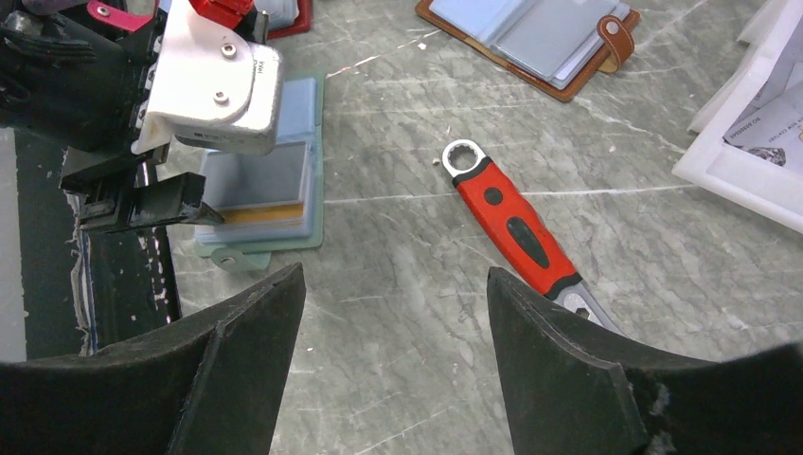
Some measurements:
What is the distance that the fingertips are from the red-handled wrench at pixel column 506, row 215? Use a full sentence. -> Measured at the fingertips, my distance to the red-handled wrench is 15.5 cm.
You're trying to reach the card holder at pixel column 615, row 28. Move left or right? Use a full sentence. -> Horizontally, the card holder at pixel column 615, row 28 is offset from the gripper to the right.
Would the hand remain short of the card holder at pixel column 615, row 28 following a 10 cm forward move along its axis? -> Yes.
